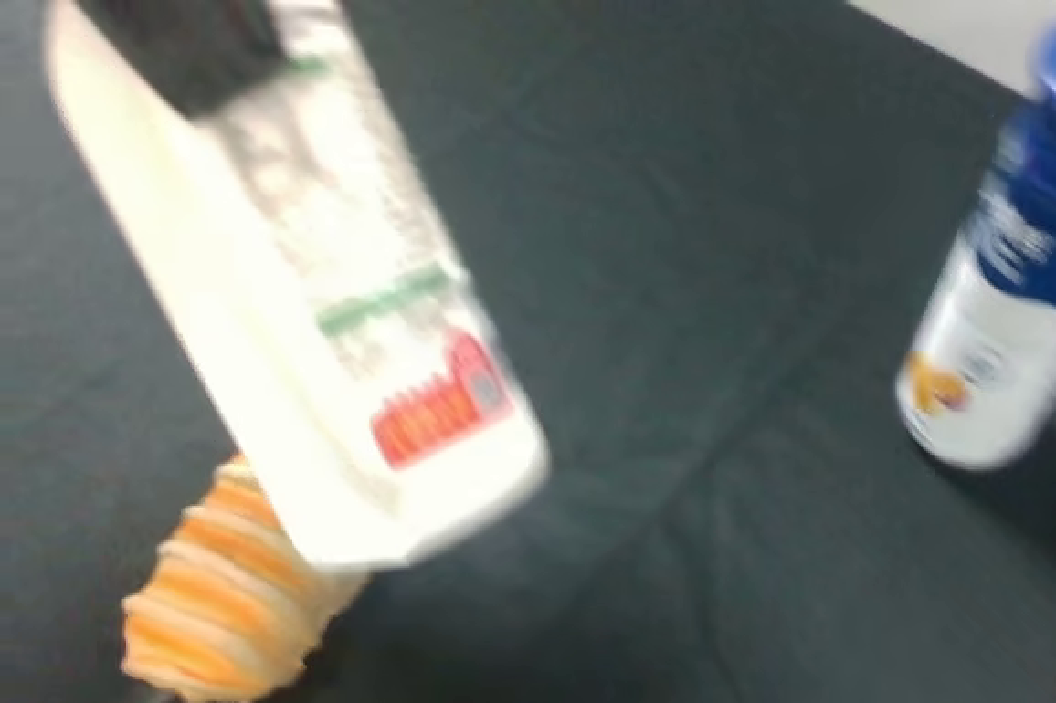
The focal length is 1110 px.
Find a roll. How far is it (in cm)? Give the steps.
Location: (220, 603)
Endpoints: (159, 547), (308, 654)
Apparent span = sqrt((308 - 159)^2 + (654 - 547)^2) = 183 px
Actual span ≈ 6.3 cm
Distance from the camera = focal length * actual span / apparent span = 1110 * 6.3 / 183 = 38.2 cm
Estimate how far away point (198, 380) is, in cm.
45.2
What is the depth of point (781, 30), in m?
0.561
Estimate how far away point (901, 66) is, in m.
0.549
